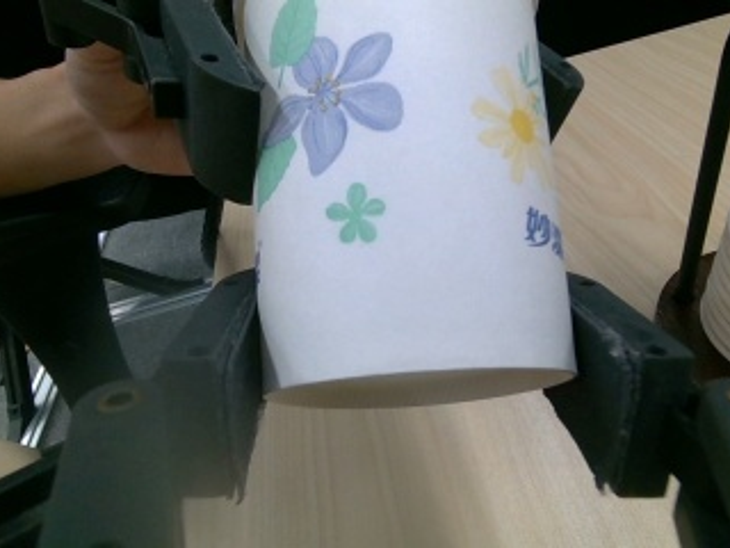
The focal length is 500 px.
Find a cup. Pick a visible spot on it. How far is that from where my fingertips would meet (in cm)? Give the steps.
Where the fingertips would meet: pixel (400, 302), depth: about 11.2 cm
Cup: pixel (414, 313), depth: about 6.8 cm
Forward = object depth - fingertip depth = 6.8 - 11.2 = -4.4 cm
Right of the fingertips: about -0.2 cm
Down from the fingertips: about -0.1 cm
Straight-line distance = sqrt(forward^2 + right^2 + down^2) = sqrt((-4.4)^2 + (-0.2)^2 + (-0.1)^2) = 4.4 cm
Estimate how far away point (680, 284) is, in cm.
20.5
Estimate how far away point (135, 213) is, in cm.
35.2
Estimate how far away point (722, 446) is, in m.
0.059
